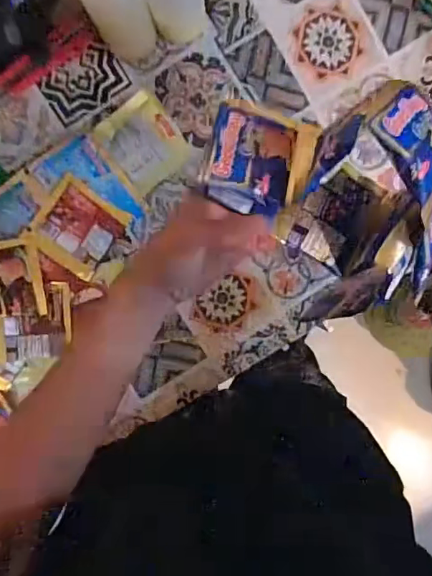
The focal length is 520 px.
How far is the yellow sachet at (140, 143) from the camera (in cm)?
58.7
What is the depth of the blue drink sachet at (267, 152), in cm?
40.0
